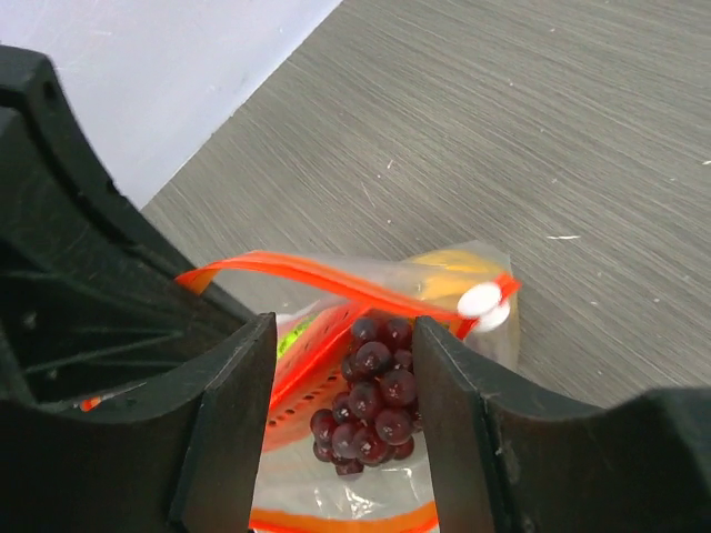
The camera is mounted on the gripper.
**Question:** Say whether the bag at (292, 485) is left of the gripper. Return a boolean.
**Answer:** True

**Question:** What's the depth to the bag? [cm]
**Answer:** 37.3

